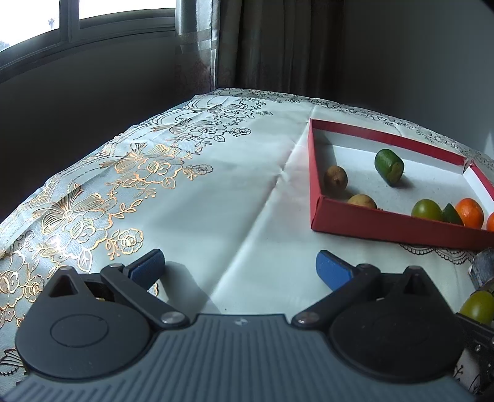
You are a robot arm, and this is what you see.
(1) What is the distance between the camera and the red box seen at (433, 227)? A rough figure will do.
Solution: About 14 cm
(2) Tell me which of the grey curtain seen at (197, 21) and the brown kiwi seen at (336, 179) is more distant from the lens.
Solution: The grey curtain
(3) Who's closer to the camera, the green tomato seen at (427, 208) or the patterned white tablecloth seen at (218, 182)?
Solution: The green tomato
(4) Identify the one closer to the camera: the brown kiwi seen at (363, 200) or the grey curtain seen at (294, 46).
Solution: The brown kiwi
